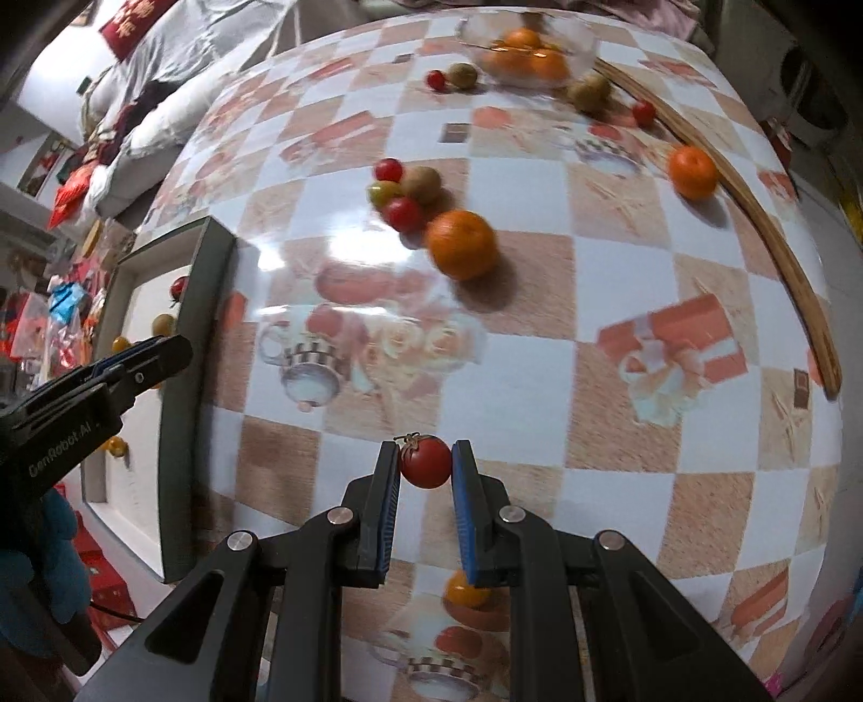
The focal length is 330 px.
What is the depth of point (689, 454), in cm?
13.0
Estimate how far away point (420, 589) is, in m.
0.152
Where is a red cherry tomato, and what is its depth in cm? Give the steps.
Location: (424, 457)
Opposite edges: (421, 488), (428, 435)
Size in the image = √((428 - 421)² + (488 - 435)²) = 53 px
True size ≈ 2.0 cm
Depth = focal length · true size / size in the image = 330 · 2.0 / 53 = 12.5 cm
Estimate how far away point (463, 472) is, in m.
0.096
